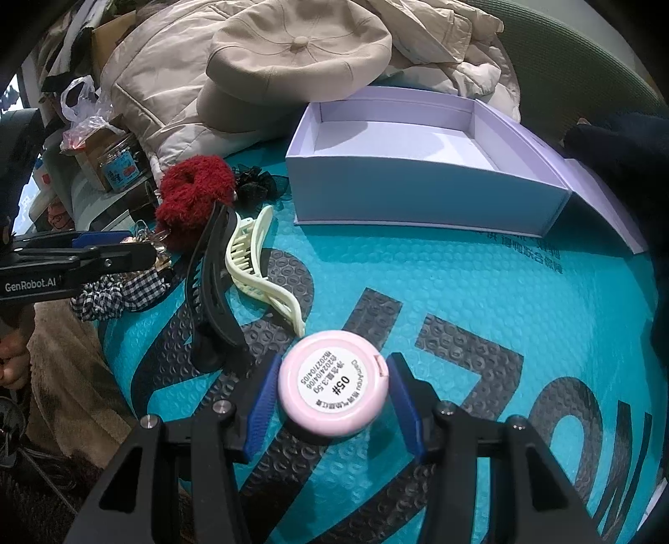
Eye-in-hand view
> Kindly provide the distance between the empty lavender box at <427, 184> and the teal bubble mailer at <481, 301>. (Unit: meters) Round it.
0.08
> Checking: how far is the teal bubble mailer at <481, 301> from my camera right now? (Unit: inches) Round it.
6
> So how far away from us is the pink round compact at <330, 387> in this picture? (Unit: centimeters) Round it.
10
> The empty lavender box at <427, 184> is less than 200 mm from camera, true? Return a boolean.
true
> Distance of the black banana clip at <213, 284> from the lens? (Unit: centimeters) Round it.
14
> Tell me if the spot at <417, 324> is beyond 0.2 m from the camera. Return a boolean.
false
